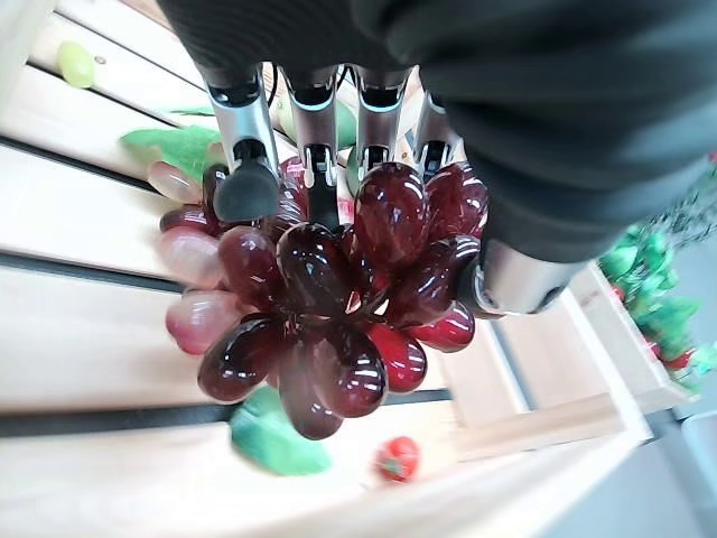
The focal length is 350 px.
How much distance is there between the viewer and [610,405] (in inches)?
9.52

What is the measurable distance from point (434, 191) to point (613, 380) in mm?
222

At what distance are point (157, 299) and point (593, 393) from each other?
0.291 meters

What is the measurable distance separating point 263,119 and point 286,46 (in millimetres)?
49

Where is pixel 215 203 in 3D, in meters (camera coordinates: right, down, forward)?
(-0.048, -0.027, 0.113)

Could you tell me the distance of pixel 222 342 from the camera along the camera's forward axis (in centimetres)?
10.5

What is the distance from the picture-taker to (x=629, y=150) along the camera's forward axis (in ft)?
0.157

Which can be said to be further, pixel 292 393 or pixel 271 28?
pixel 292 393

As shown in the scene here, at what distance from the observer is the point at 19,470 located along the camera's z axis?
136 millimetres

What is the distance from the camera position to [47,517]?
13.3 centimetres

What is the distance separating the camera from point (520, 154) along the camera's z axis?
0.055 metres

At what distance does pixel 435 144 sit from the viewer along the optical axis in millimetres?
142

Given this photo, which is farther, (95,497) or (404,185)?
(95,497)

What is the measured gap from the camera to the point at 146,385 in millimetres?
162

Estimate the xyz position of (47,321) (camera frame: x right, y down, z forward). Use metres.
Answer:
(-0.137, 0.014, 0.152)

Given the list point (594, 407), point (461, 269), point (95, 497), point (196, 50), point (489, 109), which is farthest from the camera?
point (594, 407)

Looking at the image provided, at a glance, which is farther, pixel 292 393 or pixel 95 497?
pixel 95 497

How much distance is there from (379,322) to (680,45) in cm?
8.7

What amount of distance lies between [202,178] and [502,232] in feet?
0.629

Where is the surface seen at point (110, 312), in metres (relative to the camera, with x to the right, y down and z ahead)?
(-0.120, 0.011, 0.167)

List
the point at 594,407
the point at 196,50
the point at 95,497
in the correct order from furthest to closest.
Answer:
1. the point at 594,407
2. the point at 95,497
3. the point at 196,50

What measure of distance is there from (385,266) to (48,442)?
0.527 feet

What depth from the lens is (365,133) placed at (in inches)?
5.75
